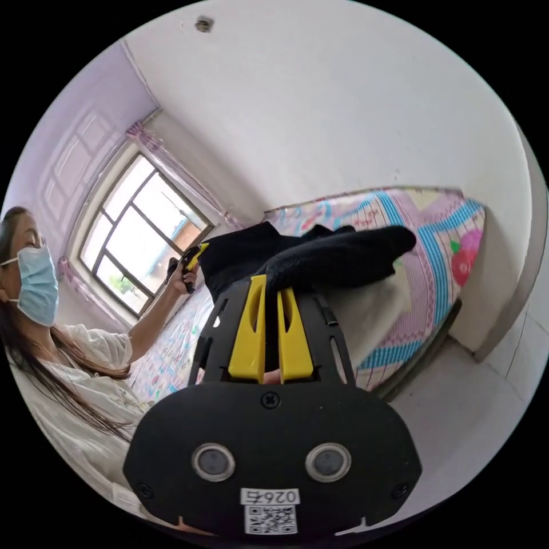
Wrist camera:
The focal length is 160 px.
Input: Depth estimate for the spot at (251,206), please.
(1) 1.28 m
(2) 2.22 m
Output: 2
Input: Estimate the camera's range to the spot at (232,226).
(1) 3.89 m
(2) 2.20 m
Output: 2
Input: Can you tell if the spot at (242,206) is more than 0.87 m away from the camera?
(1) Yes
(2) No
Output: 1
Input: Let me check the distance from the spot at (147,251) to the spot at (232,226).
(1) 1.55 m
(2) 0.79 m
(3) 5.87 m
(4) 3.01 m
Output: 1
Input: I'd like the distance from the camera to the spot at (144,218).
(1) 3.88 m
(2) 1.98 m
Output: 2
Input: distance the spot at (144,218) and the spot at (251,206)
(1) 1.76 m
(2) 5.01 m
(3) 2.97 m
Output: 1
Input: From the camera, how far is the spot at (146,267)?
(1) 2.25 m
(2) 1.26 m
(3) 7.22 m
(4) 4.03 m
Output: 1
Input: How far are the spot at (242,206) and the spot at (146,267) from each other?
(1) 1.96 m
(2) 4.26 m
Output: 1
